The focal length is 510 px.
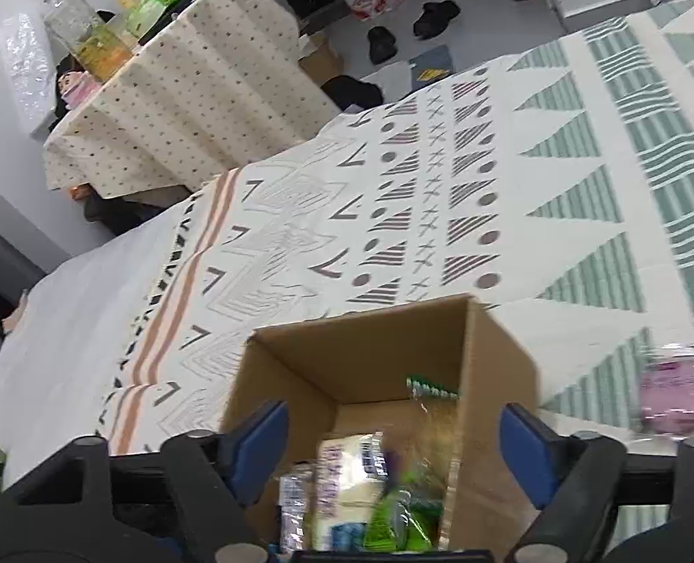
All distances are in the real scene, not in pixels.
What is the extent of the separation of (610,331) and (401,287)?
185 mm

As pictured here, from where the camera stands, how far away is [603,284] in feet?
1.001

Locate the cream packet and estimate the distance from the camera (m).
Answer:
(344, 480), 0.281 m

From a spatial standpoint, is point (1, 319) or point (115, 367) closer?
point (115, 367)

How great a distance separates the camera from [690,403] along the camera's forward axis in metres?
0.205

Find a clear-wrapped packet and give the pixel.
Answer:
(437,419)

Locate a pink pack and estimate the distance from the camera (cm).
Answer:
(673, 391), 21.5 cm

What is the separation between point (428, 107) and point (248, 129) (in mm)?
427

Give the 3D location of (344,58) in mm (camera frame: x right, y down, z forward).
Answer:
(-27, -1012, 2166)

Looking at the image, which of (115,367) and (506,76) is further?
(115,367)

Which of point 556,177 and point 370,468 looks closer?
point 370,468

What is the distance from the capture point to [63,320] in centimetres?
90.8

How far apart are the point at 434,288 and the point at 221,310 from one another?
28.2 centimetres

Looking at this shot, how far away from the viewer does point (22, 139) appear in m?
1.455

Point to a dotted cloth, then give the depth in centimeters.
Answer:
[174,91], 80.8 centimeters

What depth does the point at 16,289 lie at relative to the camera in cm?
202.3

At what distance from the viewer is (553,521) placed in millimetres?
62

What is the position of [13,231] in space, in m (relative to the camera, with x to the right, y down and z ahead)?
(-1.190, -0.176, 1.524)

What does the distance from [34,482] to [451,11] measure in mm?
2109

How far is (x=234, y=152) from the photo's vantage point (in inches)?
35.54

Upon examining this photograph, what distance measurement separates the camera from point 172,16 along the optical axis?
785 millimetres
